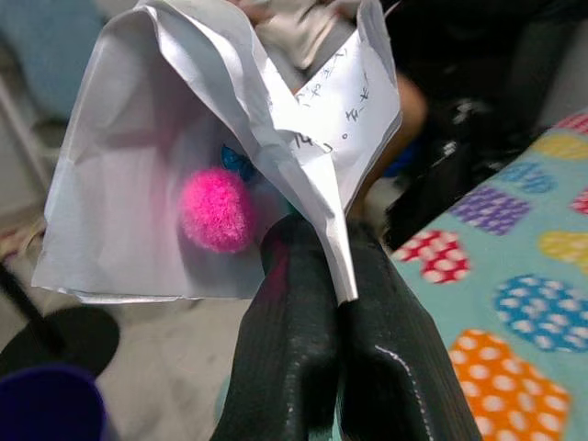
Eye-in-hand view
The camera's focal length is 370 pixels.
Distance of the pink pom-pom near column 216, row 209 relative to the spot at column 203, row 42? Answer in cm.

4.4

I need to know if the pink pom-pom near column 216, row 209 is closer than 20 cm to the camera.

Yes.

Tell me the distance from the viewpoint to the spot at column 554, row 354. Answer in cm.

45.7

